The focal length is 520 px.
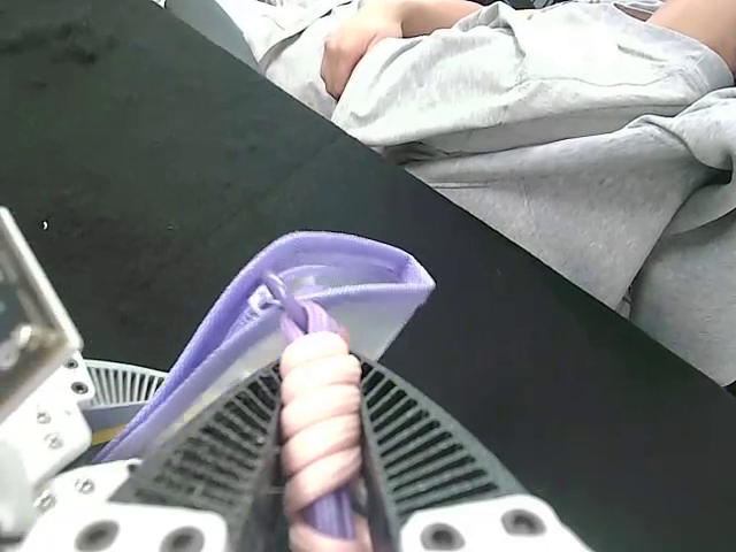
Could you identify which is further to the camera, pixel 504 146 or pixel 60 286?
pixel 504 146

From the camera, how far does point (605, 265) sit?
484 mm

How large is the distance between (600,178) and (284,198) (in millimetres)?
268

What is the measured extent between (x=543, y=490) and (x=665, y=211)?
0.25 m

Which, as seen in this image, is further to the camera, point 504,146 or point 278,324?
point 504,146

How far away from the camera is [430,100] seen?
1.655 feet

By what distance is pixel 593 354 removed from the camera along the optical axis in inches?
16.69

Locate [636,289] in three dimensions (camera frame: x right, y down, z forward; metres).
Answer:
(0.269, 0.020, 0.512)

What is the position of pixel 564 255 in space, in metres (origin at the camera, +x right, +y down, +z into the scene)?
(0.190, -0.012, 0.491)

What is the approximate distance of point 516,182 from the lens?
0.49m

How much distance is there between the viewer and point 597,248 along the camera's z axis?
48.0 cm

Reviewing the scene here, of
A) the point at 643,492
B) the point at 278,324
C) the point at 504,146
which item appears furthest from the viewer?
the point at 504,146

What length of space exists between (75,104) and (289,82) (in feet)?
0.93

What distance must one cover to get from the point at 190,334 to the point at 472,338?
215 millimetres

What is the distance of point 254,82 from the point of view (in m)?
0.53

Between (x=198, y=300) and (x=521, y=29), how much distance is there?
0.35 meters

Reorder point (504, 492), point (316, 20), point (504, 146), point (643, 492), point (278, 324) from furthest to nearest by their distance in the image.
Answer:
point (316, 20)
point (504, 146)
point (643, 492)
point (278, 324)
point (504, 492)

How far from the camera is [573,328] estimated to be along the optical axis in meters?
0.43

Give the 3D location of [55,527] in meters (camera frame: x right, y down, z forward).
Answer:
(-0.044, 0.037, 0.074)

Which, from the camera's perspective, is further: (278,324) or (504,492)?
(278,324)

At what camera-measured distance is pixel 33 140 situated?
443mm

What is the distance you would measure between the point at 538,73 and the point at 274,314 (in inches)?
14.13

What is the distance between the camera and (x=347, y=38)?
1.976 ft
